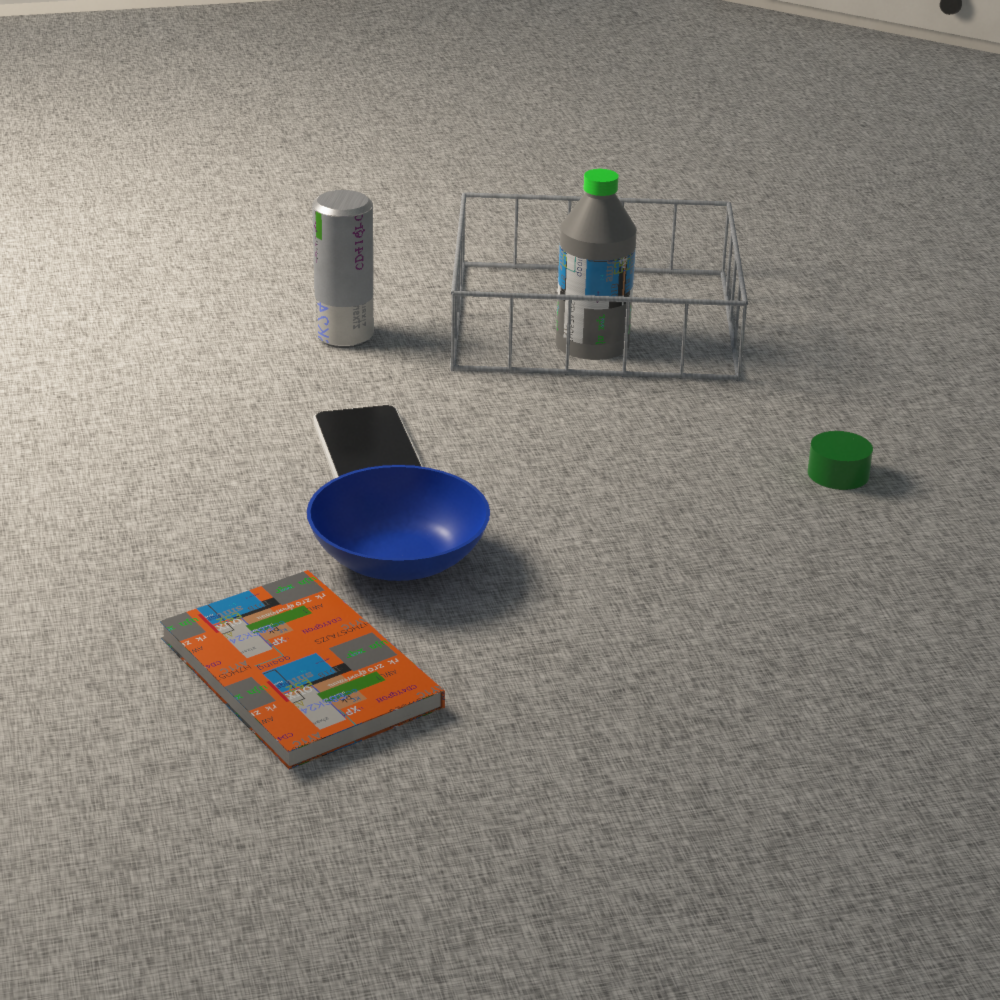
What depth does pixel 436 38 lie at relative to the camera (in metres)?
2.631

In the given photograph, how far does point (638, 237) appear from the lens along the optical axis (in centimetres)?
212.1

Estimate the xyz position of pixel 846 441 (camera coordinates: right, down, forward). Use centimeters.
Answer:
(28.2, -4.8, 171.5)

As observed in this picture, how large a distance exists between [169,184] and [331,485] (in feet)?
2.340

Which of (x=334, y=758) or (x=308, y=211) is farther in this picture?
(x=308, y=211)

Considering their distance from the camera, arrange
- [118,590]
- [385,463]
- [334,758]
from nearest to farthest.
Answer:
[334,758] → [118,590] → [385,463]

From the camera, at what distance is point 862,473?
169.9 centimetres

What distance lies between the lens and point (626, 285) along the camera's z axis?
6.112 feet

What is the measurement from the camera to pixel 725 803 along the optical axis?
4.447ft

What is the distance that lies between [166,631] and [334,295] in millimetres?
474

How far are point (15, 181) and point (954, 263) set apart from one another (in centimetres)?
97.1

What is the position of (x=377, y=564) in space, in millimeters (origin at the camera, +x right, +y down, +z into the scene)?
(-89, 47, 1524)

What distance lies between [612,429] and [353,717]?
0.472 metres

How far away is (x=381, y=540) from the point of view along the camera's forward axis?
1.610 meters

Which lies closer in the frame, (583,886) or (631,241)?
(583,886)

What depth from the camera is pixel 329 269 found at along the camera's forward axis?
1.853 meters

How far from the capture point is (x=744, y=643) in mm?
1511
